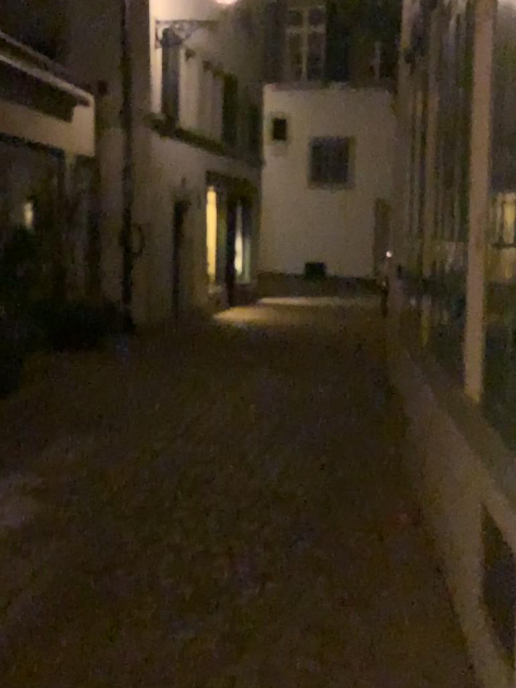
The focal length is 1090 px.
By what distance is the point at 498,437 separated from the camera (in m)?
3.18

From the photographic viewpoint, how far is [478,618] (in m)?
3.47

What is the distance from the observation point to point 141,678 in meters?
3.59

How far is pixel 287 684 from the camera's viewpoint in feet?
11.6

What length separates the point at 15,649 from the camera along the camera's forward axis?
3.86 m

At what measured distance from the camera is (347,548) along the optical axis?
497 centimetres
